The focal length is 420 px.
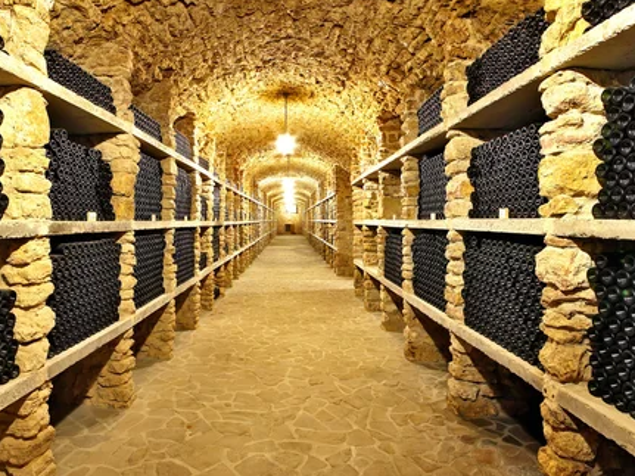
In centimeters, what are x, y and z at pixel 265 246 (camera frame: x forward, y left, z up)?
(3013, 382, -62)

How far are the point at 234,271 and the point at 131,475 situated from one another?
11.9 m

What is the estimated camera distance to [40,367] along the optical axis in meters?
3.18

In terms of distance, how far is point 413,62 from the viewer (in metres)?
6.50

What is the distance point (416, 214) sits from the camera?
7.19 metres

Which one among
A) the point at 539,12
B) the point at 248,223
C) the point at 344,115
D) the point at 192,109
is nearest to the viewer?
the point at 539,12

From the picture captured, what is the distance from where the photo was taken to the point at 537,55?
3830mm

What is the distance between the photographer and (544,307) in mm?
3418

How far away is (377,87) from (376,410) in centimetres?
576

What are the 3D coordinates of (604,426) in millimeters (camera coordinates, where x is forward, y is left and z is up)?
(2725, -1742, -1148)

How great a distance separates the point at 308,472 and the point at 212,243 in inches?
299

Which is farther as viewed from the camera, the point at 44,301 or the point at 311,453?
the point at 311,453

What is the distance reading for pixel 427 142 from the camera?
5985 mm

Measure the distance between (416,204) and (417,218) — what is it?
0.26m

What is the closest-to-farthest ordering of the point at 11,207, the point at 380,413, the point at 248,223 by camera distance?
the point at 11,207 < the point at 380,413 < the point at 248,223

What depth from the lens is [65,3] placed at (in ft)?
14.7

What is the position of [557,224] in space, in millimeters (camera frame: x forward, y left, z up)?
(3140, -1713, 100)

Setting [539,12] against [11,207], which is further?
[539,12]

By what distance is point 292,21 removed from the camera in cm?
633

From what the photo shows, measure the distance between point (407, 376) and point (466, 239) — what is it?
2240 mm

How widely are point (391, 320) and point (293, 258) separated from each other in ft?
46.3

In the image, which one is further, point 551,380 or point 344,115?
point 344,115

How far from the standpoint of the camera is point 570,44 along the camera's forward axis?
2897 millimetres
